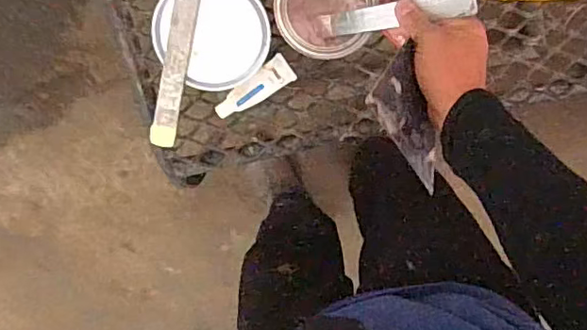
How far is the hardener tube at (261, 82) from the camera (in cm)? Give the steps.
Edges: (216, 114), (289, 64)
Physical span ≈ 11.0 cm
Apparent span = √((289 − 216)² + (114 − 64)²) = 88 px
Focal length ≈ 570 px
Depth = focal length × physical span ÷ apparent span = 570 × 11.0 ÷ 88 = 71.2 cm
